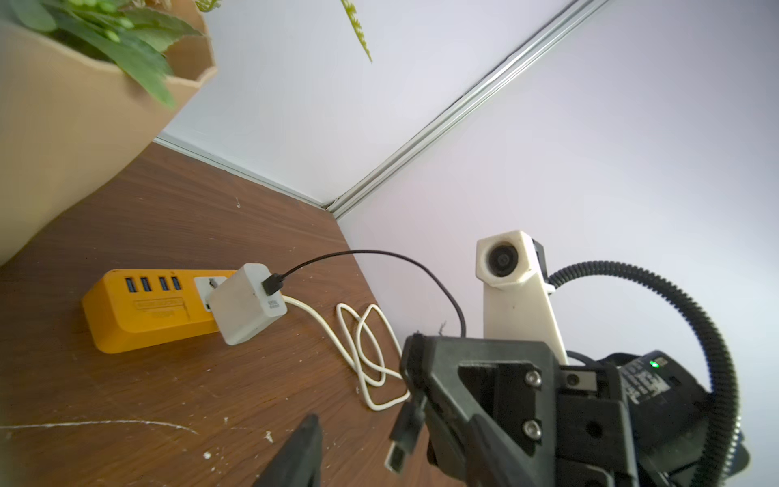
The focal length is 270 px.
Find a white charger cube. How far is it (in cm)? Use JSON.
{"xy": [244, 310], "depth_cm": 23.3}
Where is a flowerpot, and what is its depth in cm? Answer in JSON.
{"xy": [82, 119], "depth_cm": 9.1}
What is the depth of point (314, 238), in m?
0.55
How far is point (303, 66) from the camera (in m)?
0.38
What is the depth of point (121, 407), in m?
0.18
